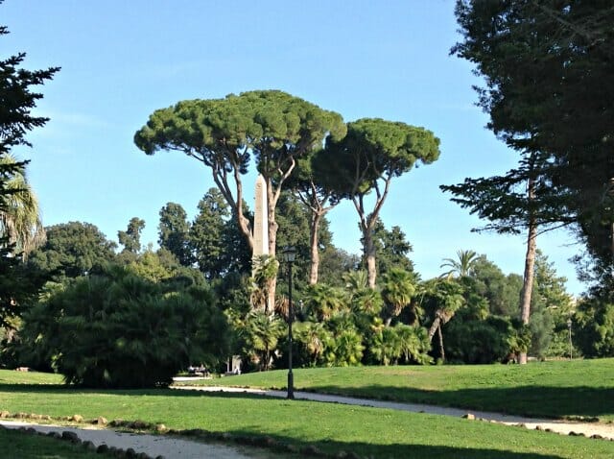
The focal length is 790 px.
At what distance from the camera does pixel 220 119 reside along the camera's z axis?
49750mm

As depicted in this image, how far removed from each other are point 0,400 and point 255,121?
1384 inches

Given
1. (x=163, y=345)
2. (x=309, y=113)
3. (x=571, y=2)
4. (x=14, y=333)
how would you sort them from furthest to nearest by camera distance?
(x=309, y=113) → (x=14, y=333) → (x=163, y=345) → (x=571, y=2)

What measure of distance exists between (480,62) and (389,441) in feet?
19.6

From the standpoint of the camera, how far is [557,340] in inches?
3027

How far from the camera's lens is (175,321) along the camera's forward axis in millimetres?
23812

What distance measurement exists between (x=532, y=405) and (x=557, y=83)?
44.0 ft

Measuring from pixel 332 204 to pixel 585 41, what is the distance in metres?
50.4

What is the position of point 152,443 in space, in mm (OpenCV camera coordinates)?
(-2345, 3231, 11922)

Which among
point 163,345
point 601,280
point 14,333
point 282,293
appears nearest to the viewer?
point 601,280

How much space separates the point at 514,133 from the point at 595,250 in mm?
4451

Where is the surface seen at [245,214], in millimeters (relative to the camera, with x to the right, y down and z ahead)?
(-5400, -1298, 68750)

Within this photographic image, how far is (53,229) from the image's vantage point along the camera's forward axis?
79.1 m

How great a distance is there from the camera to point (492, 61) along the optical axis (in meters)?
10.7

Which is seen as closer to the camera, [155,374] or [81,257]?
[155,374]

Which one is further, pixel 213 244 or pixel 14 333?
pixel 213 244

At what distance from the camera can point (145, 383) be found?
2455 cm

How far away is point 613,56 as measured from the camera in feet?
26.9

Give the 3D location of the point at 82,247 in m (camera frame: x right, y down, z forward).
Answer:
(-22.17, 1.75, 77.62)

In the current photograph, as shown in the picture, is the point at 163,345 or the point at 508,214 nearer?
the point at 508,214

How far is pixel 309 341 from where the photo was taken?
4131 cm

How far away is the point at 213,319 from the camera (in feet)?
80.5

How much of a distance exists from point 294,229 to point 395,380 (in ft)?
144
